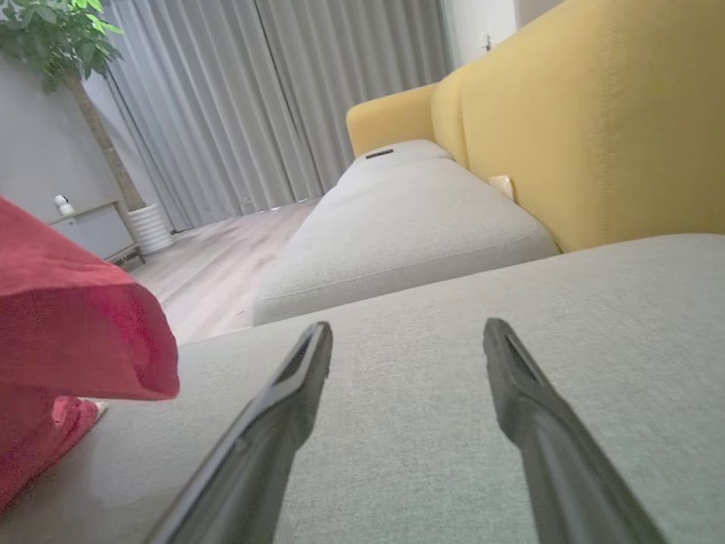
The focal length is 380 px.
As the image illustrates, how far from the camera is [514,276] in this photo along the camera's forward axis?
1.303ft

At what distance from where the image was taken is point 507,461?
18.9 centimetres

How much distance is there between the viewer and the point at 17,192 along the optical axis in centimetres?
256.2

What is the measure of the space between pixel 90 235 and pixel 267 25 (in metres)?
2.212

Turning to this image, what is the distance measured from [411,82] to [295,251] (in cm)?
317.8

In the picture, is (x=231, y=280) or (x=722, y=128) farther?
(x=231, y=280)

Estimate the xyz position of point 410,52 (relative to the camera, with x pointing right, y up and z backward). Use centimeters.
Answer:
(42.2, 189.4, -336.6)

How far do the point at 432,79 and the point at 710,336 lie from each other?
366.4 centimetres

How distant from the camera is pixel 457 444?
8.15 inches

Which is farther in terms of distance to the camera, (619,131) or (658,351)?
(619,131)

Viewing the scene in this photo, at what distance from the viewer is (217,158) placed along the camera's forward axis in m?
3.823

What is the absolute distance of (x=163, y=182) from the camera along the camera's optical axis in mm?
3952

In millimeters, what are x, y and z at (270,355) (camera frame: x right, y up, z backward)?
(-89, -82, -371)

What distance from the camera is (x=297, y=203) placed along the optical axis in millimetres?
3853

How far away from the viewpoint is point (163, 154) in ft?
12.629

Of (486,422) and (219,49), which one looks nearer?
(486,422)

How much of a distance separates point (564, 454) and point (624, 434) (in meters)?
0.168

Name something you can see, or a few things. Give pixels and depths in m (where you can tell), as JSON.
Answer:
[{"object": "raised garment", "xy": [11, 333]}, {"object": "potted plant", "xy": [66, 73], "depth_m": 2.965}, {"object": "grey seat", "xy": [409, 218], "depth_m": 0.764}]
